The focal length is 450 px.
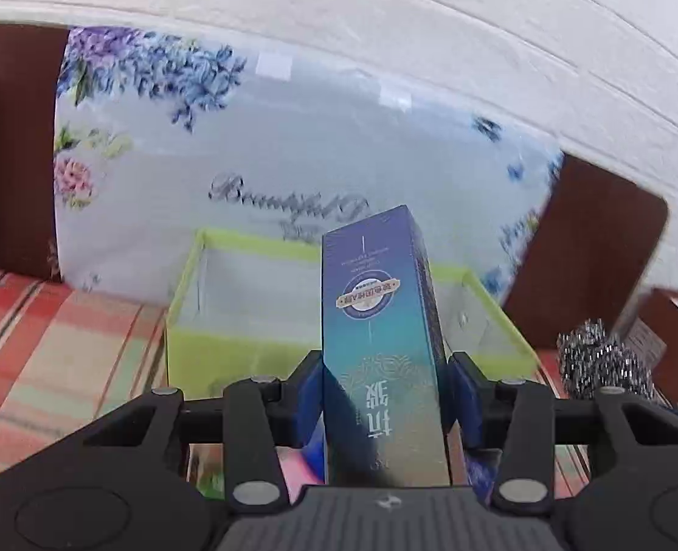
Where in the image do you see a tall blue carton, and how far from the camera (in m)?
(380, 326), 0.142 m

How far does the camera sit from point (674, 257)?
0.53 meters

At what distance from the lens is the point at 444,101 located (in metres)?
0.39

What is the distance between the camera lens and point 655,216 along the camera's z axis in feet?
1.52

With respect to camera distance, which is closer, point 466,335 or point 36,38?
point 36,38

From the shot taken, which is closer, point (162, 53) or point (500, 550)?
point (500, 550)

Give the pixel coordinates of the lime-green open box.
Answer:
[225,351]

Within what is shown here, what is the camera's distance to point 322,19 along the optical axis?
0.34m

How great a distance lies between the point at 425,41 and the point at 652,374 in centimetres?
53.0

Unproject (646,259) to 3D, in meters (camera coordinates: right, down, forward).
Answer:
(0.402, -0.017, 0.494)

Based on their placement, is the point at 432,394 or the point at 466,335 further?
the point at 466,335

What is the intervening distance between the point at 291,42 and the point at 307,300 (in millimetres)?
247

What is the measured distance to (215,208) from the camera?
0.40 metres

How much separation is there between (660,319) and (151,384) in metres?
0.63

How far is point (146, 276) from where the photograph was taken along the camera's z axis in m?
0.43

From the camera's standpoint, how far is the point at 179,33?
0.33 meters

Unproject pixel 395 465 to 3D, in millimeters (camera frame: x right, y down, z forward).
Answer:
(14, 52, 115)

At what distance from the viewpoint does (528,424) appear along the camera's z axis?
0.08m

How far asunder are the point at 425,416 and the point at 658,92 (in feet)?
1.67
